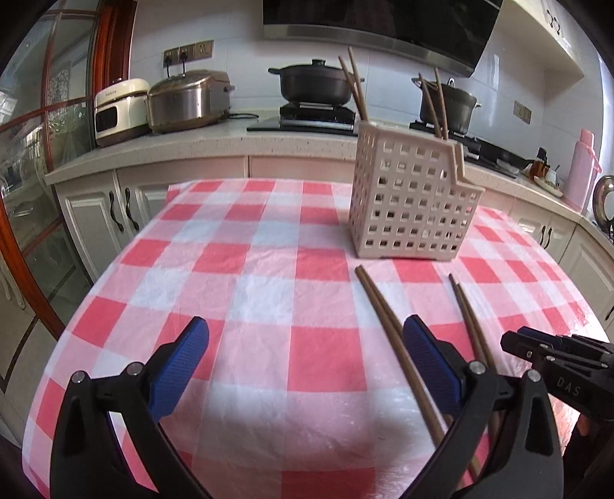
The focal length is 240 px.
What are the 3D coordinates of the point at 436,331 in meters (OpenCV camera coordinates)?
(0.120, 0.072, 0.185)

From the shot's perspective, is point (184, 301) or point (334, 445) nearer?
point (334, 445)

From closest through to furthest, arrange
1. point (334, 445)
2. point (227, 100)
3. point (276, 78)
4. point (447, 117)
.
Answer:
point (334, 445) < point (447, 117) < point (227, 100) < point (276, 78)

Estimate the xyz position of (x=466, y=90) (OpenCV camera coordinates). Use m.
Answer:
(0.785, -0.796, 0.748)

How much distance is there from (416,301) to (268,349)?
148 millimetres

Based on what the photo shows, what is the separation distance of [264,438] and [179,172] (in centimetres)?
53.1

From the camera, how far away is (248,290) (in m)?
0.218

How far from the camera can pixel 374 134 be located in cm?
19.1

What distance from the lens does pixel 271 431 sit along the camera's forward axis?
11.6 centimetres

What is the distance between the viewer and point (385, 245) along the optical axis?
0.258 meters

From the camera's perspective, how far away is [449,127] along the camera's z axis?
583 millimetres

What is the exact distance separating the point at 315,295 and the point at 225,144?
36.5 centimetres

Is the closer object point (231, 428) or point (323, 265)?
point (231, 428)

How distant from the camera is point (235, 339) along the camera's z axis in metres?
0.173

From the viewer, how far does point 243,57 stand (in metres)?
0.726

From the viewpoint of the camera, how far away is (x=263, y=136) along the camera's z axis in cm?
41.4

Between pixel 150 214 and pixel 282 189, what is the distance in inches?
15.24

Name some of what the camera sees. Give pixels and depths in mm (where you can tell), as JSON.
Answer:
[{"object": "beige perforated utensil basket", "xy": [413, 200], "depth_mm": 224}, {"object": "red-checked tablecloth", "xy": [269, 269], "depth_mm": 245}, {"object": "pink bottle", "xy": [581, 169]}]
